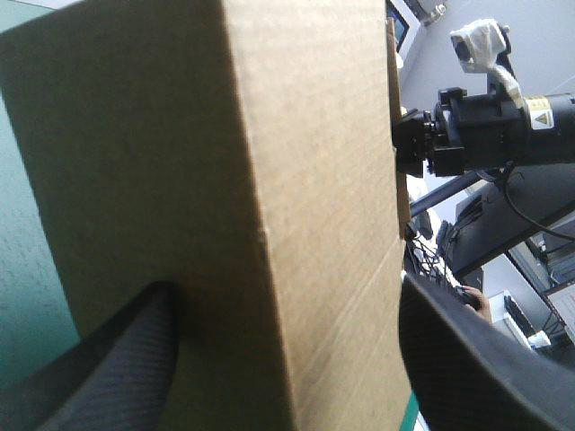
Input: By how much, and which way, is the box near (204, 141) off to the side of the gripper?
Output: Roughly 0.019 m to the left.
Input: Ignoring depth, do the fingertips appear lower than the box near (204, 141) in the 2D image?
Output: Yes.
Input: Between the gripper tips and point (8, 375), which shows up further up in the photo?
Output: The gripper tips are further up in the photo.
